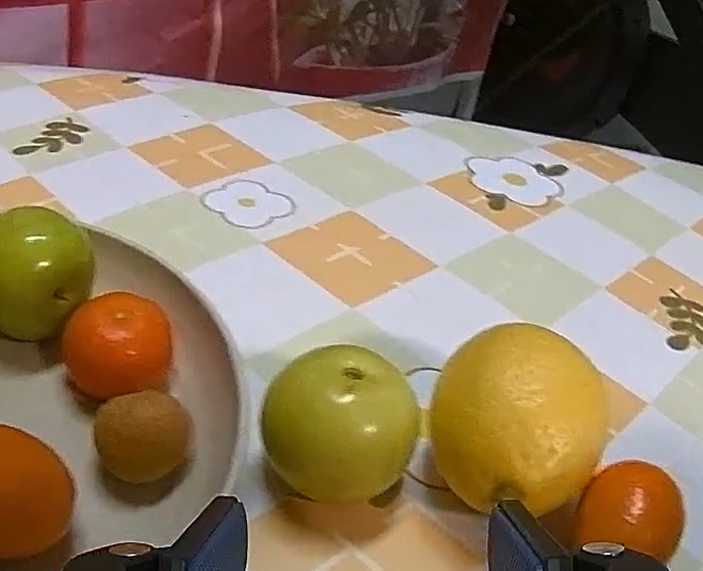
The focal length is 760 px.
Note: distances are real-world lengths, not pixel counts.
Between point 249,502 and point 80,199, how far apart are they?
0.610 feet

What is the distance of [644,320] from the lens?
0.335 meters

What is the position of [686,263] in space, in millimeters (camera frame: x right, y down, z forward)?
(179, -14, 384)

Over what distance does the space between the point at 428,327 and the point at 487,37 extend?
114.7cm

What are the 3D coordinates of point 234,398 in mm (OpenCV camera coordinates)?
(-35, 33, 224)

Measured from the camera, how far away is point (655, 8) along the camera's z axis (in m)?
1.246

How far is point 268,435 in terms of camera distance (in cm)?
21.6

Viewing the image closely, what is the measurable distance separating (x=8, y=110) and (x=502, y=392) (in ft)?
1.110

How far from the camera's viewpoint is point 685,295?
360 millimetres

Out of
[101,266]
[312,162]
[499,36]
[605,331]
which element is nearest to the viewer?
[101,266]

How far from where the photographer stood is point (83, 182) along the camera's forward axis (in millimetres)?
356

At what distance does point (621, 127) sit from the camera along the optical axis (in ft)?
4.562

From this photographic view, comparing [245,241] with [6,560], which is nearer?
[6,560]

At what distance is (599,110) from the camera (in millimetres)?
1349

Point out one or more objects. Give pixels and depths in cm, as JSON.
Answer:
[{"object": "plate", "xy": [216, 348], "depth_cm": 24.2}]

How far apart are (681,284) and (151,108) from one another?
1.012ft

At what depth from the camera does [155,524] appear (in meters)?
0.206

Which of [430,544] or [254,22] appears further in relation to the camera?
[254,22]
